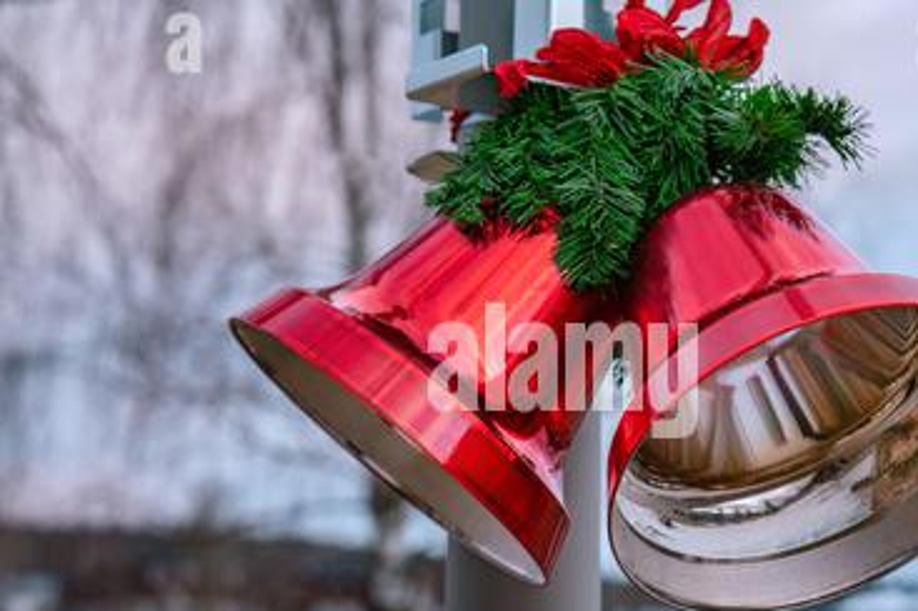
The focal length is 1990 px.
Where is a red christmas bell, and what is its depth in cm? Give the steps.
Position in the image: (796, 414)
Opposite edges: (641, 584), (916, 279)
Size in pixels = √((916 − 641)² + (584 − 279)²) = 411 px
Physical size ≈ 29.0 cm
Depth = focal length × physical size / size in pixels = 1990 × 29.0 / 411 = 140.4 cm
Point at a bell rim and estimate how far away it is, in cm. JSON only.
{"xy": [751, 339], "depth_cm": 119.8}
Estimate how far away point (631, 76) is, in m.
1.303
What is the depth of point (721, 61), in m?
1.336
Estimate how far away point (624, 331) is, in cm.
128.3
